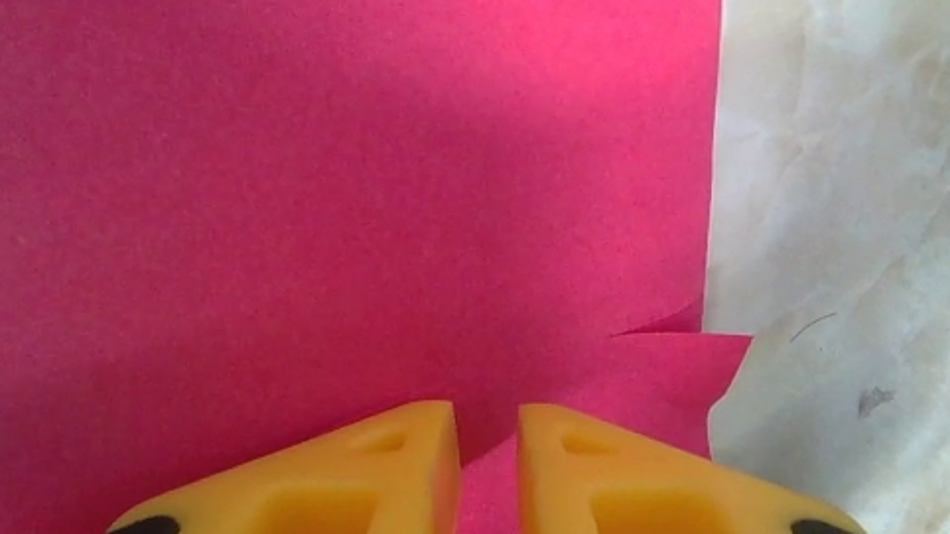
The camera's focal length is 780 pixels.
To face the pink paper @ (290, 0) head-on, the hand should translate 1.8 cm left and 5.4 cm up.
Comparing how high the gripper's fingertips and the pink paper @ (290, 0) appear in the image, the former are lower.
